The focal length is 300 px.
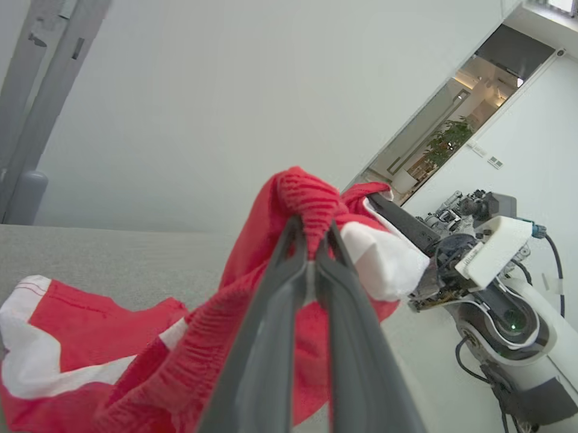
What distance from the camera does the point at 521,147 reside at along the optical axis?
3229 mm

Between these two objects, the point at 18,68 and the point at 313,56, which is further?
the point at 313,56

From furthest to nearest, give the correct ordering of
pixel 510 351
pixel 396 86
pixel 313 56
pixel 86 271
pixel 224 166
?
1. pixel 396 86
2. pixel 224 166
3. pixel 313 56
4. pixel 86 271
5. pixel 510 351

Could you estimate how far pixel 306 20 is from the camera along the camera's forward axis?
593 mm

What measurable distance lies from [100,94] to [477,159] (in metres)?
4.05

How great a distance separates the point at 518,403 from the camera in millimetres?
210

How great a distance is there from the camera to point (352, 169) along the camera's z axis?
111.8cm

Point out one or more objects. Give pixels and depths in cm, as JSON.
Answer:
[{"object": "garment", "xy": [96, 325], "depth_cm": 28.0}]

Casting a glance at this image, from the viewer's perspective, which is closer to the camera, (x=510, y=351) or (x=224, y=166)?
(x=510, y=351)

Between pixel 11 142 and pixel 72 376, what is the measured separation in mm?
464

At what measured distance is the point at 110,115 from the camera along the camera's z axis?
0.54 m

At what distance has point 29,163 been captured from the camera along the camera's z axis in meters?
0.53

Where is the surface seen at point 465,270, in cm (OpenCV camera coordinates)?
(12.7, 3.9, 20.4)

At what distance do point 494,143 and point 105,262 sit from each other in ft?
13.79

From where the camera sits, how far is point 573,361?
0.20m

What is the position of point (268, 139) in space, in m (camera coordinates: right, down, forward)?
(-0.053, -0.207, 0.788)

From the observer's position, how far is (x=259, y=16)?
0.54 metres

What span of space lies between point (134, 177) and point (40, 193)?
17.1 centimetres
